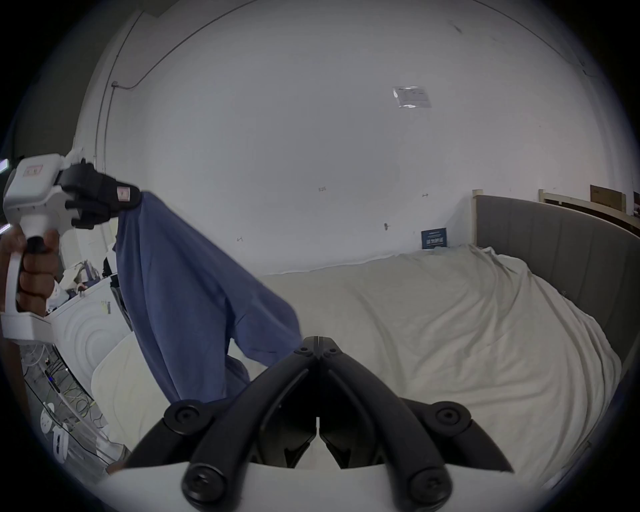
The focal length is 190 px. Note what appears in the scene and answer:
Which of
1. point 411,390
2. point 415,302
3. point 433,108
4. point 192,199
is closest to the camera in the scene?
point 411,390

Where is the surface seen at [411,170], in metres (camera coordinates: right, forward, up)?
(0.538, 0.964, 0.508)

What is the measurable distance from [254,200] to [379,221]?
809mm

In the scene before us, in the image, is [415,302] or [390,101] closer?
[415,302]

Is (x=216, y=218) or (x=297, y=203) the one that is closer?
(x=297, y=203)

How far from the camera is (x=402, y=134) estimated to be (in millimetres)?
903

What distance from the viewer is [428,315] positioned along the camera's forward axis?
19.95 inches

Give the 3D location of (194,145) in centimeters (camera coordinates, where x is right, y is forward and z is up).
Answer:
(-97.4, 109.9, 86.1)

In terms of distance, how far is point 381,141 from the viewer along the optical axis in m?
0.941

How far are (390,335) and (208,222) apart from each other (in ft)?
4.613

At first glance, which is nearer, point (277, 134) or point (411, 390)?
point (411, 390)

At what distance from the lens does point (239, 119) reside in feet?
3.287

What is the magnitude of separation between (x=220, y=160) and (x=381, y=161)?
3.546 feet

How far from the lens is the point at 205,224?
1.291 meters

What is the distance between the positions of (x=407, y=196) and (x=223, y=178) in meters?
1.226

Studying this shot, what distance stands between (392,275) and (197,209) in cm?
144.2

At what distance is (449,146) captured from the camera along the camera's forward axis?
0.859 meters

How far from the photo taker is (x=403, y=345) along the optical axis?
0.433 m

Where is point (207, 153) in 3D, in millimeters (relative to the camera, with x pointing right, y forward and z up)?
(-833, 1109, 762)

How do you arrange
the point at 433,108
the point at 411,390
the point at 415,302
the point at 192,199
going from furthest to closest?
the point at 192,199 > the point at 433,108 > the point at 415,302 > the point at 411,390

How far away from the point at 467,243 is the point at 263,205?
4.537ft

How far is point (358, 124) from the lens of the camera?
92.7 centimetres

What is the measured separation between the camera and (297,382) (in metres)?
0.068
